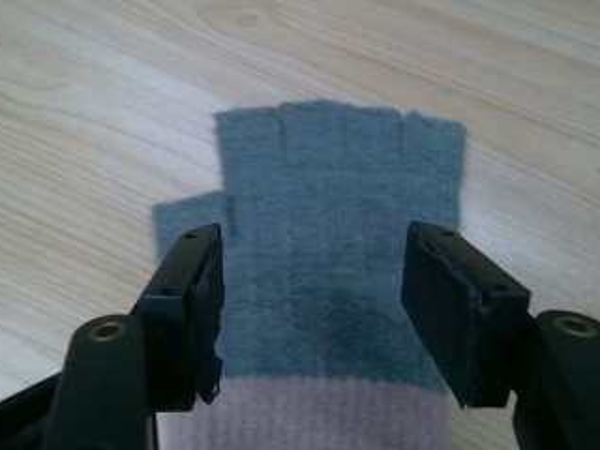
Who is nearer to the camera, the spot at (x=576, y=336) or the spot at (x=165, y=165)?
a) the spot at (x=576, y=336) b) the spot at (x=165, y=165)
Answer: a)
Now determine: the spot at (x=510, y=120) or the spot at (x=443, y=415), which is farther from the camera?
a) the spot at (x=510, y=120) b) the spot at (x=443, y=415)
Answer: a)
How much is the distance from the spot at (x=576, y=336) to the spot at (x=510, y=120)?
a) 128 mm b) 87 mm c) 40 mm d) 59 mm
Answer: a)
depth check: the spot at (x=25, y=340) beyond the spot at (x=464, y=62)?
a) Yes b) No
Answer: b)
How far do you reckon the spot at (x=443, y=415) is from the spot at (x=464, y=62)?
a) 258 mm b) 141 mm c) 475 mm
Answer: b)
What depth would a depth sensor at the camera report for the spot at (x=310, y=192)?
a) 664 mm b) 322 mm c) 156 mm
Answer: c)
